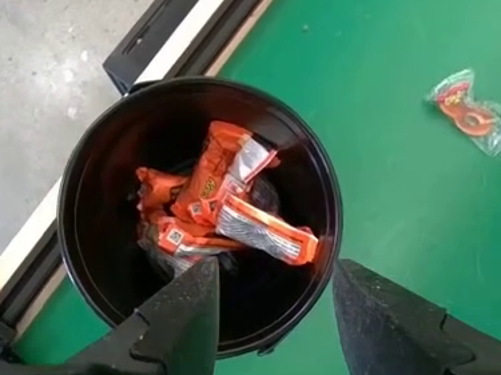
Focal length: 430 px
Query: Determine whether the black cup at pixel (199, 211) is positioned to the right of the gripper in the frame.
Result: no
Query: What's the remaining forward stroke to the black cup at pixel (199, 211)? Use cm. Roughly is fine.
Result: I'd say 17 cm.
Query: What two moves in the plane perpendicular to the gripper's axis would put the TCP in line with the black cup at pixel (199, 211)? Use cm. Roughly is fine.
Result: Shift 4 cm to the left and 5 cm down.
